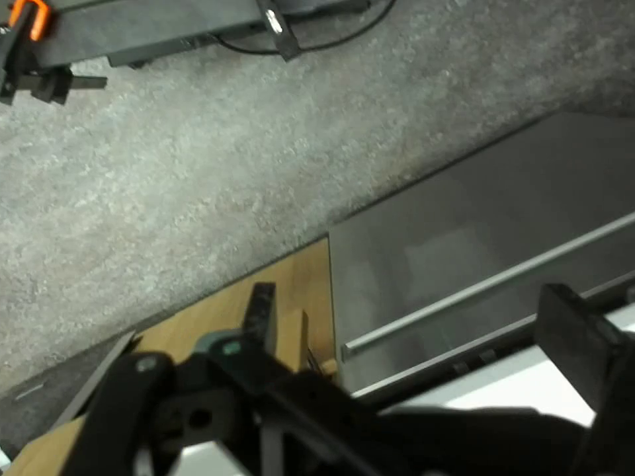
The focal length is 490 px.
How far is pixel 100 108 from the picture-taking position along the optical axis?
4.192 feet

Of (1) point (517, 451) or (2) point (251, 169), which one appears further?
(2) point (251, 169)

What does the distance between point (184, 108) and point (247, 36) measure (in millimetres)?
250

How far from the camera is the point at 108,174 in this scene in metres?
1.335

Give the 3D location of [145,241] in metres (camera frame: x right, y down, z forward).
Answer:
(-0.497, 0.010, 1.396)

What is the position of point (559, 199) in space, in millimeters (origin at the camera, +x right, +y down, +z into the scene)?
(354, -56, 719)

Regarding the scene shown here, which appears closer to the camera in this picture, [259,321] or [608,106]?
[259,321]

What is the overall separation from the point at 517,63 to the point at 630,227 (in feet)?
2.563

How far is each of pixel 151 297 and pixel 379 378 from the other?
1069 millimetres

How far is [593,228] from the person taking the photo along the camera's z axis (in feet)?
1.957

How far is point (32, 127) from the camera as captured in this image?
1.295 metres

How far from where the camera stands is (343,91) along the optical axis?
124.6 cm

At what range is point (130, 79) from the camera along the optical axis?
49.33 inches

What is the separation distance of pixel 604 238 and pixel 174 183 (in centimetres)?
107.1

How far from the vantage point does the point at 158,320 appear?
1474mm

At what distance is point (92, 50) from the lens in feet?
1.651

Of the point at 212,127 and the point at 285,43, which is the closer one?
the point at 285,43

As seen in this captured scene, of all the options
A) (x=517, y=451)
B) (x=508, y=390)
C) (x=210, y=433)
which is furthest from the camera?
(x=508, y=390)

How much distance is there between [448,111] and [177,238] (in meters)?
0.817

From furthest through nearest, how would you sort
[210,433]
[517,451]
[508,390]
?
[508,390], [210,433], [517,451]

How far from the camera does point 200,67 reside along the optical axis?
48.82 inches

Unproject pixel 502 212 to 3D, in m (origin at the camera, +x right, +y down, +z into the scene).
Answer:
(0.295, -0.041, 0.781)

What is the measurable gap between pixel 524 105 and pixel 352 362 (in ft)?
3.042
